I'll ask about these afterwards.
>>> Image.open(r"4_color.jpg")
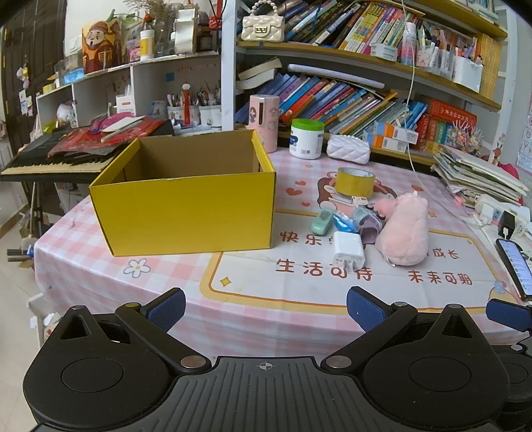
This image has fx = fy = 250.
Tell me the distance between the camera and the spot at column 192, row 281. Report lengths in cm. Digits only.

30.1

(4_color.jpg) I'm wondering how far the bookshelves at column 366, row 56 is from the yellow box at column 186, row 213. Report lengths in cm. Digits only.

67.3

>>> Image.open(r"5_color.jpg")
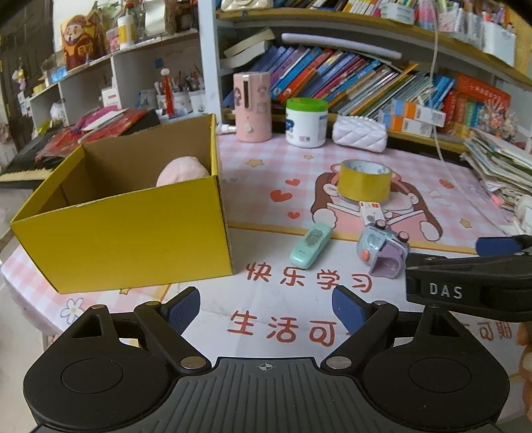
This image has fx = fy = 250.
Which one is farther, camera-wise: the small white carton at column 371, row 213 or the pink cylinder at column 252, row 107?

pink cylinder

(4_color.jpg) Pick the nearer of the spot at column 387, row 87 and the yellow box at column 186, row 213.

yellow box at column 186, row 213

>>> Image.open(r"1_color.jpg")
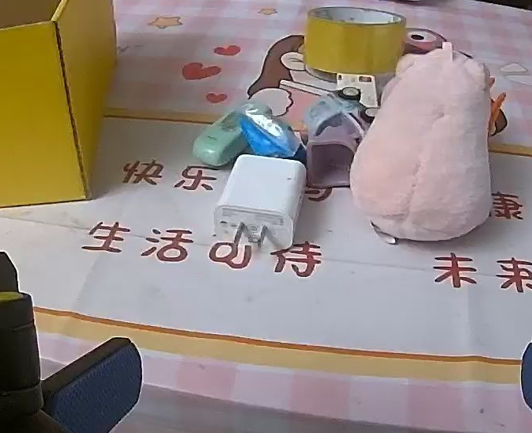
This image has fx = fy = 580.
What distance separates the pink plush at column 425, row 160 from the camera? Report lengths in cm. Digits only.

29.6

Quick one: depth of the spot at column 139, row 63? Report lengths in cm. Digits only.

51.7

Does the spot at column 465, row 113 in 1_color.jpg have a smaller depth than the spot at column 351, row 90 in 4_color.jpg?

yes

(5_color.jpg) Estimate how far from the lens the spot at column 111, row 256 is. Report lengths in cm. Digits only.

21.1

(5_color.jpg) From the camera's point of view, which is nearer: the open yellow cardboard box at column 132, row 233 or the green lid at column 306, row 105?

open yellow cardboard box

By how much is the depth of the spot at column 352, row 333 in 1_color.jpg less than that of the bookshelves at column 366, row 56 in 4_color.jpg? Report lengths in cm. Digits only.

26.8

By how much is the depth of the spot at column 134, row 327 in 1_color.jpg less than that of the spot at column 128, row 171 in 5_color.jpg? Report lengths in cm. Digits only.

7.7

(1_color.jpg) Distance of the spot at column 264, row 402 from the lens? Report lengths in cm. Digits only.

25.7

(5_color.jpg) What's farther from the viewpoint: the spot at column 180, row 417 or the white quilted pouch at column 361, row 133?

white quilted pouch at column 361, row 133

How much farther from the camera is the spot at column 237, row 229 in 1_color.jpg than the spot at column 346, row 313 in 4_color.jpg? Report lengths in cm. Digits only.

5.4

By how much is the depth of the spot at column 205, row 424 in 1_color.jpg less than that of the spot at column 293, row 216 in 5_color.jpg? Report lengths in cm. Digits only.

8.8

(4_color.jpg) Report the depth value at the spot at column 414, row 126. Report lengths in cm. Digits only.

69.5

